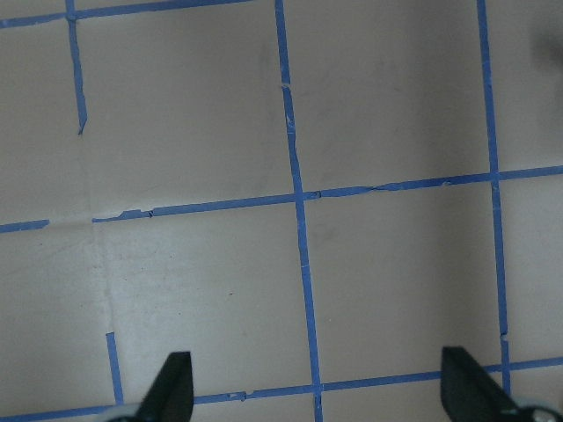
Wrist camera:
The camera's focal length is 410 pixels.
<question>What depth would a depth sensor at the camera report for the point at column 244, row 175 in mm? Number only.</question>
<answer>491</answer>
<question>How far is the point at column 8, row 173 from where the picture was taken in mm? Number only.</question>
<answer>489</answer>
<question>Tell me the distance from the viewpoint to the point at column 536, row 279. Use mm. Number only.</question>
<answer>505</answer>
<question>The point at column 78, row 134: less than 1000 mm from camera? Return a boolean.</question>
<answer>True</answer>
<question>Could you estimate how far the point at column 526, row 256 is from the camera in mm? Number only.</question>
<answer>502</answer>
